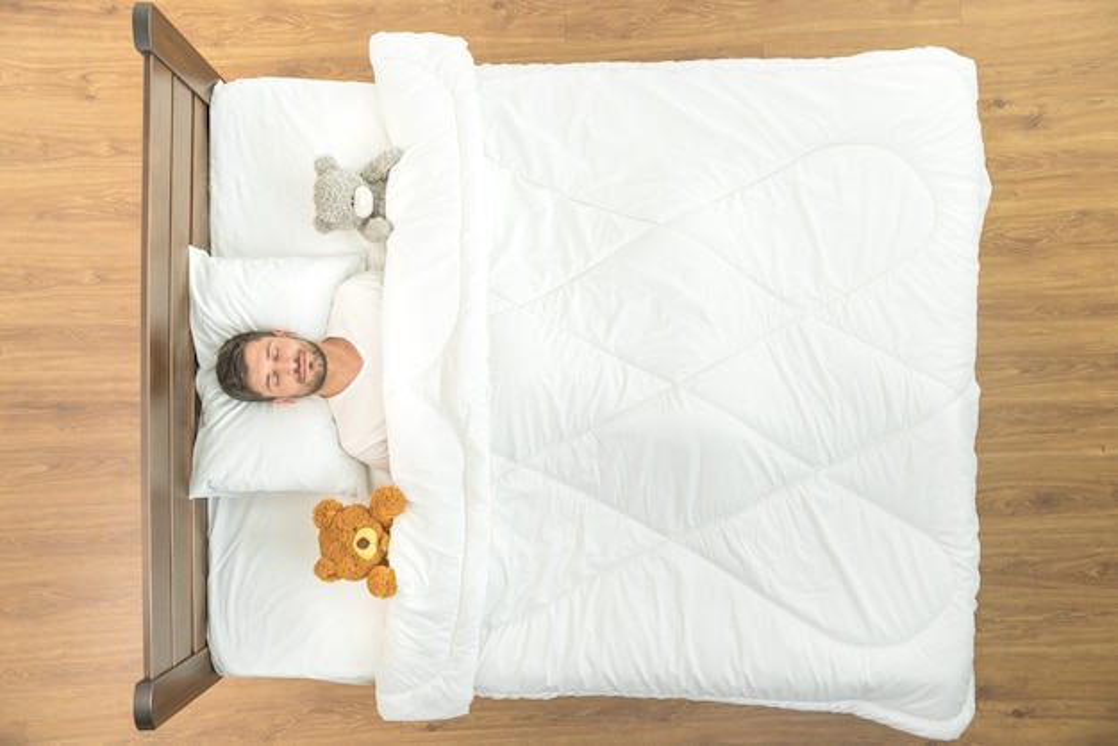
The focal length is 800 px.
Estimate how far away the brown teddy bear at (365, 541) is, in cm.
129.9
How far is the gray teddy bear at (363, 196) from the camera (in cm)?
143.3
